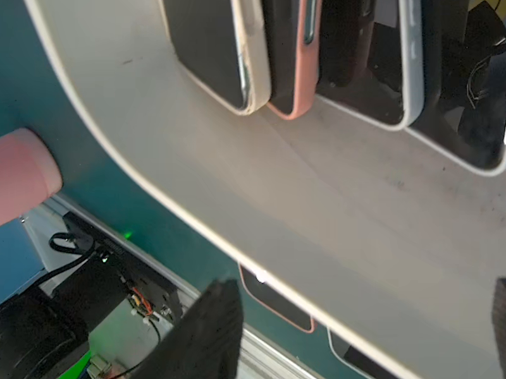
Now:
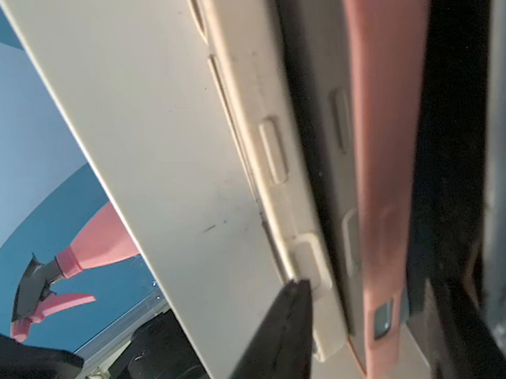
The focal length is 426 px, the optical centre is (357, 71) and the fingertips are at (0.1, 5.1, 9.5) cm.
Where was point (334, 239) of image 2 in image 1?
out of view
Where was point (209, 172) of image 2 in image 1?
[127, 10]
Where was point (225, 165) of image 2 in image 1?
[141, 5]
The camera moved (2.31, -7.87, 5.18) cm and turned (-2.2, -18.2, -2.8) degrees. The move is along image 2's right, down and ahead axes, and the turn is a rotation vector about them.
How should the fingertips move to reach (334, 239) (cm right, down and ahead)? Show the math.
Same point in image 1: out of view, so can't triangulate
Depth ≈ 9.4 cm
Right of the camera ≈ -0.5 cm
Down from the camera ≈ 3.5 cm
Offset = (right, down, depth) - fingertips = (-0.5, 3.5, 9.4) - (0.1, 5.1, 9.5) = (-0.6, -1.6, -0.1) cm
Between the fingers? maybe
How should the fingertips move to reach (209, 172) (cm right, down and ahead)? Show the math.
Same point in image 1: (127, 10)
Lens distortion: small
Without the rotation = (127, 10) rotated by (2.2, 18.2, 2.8) degrees = (283, -7)
Disparity in y = -7 - 172 = -179 px
Pixels from centre = -7 - 71 = -78 px
Depth = (focal length × move down - pixels from centre × move ahead) / disparity = (426 × (-7.87) - (-78) × 5.18) / (-179) = (-3352.62 - (-404.04)) / (-179) = -2948.58 / (-179) = 16.5 cm
Right of the camera ≈ -5.7 cm
Down from the camera ≈ 3.7 cm
Offset = (right, down, depth) - fingertips = (-5.7, 3.7, 16.5) - (0.1, 5.1, 9.5) = (-5.8, -1.4, 7.0) cm
Between the fingers? no
